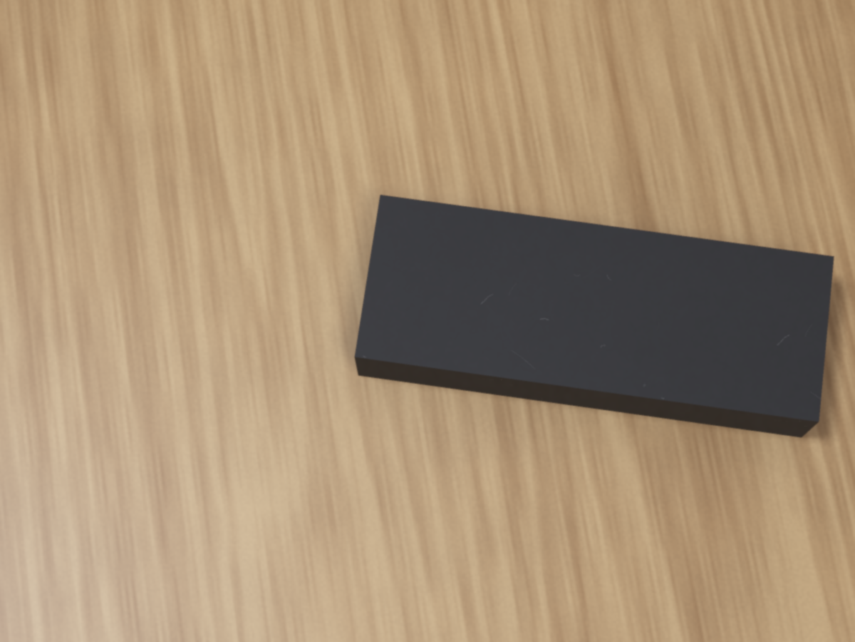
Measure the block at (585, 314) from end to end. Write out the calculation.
Physical size ≈ 9.3 cm
Opposite edges: (365, 285), (825, 347)
Size in the image = √((825 − 365)² + (347 − 285)²) = 464 px
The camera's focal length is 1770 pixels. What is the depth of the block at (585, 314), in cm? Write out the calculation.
Distance = focal length × physical size / size in the image = 1770 × 9.3 / 464 = 35.5 cm
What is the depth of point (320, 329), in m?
0.374
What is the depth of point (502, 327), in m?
0.356
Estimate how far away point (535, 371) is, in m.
0.354
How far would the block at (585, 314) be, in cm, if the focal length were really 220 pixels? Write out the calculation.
Distance = focal length × physical size / size in the image = 220 × 9.3 / 464 = 4.4 cm
